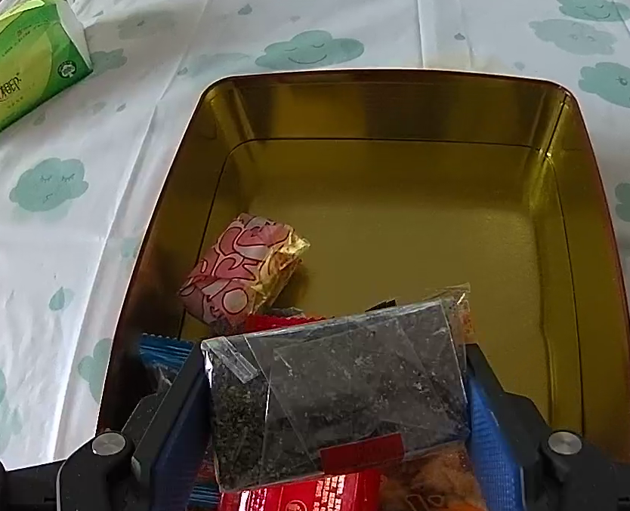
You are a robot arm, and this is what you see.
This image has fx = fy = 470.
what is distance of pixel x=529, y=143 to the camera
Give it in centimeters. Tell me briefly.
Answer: Pixel x=529, y=143 sits about 22 cm away.
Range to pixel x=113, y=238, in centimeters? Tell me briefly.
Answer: 24 cm, roughly.
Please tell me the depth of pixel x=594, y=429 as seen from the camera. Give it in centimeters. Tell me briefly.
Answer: About 14 cm.
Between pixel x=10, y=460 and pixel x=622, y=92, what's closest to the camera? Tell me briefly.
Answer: Pixel x=10, y=460 is nearer the lens.
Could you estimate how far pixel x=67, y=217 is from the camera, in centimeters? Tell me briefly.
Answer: It's roughly 25 cm from the lens.
